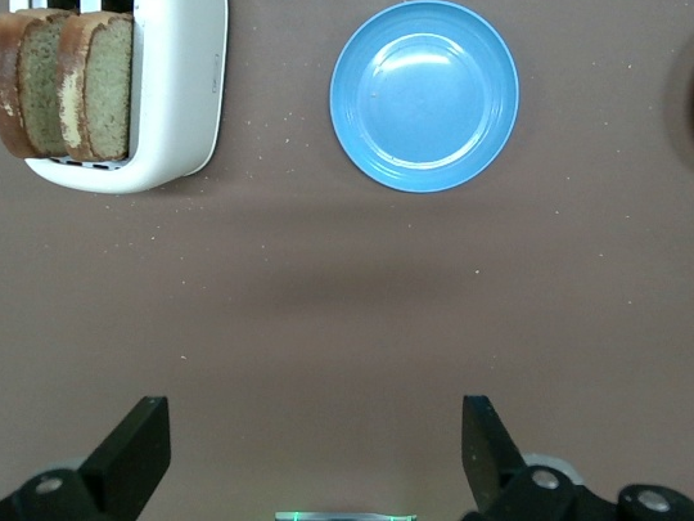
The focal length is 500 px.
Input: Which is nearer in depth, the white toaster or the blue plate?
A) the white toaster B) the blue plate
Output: A) the white toaster
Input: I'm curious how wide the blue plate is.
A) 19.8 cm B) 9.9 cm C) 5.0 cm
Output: A) 19.8 cm
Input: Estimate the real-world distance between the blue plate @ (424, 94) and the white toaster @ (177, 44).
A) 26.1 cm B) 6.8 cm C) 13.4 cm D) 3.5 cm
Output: A) 26.1 cm
